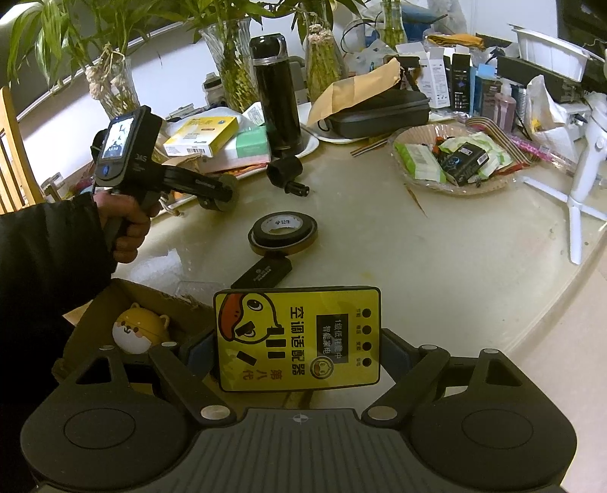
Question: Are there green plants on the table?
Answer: Yes, there are green plants standing in vases at the back of the table.

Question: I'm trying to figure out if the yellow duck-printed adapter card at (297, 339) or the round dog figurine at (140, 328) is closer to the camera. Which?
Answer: The yellow duck-printed adapter card.

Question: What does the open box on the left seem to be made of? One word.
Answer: Cardboard

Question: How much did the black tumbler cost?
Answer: I can't tell its price from the photo.

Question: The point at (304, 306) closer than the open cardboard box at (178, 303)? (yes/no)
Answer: Yes.

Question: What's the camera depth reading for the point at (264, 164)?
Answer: 48.4 centimeters.

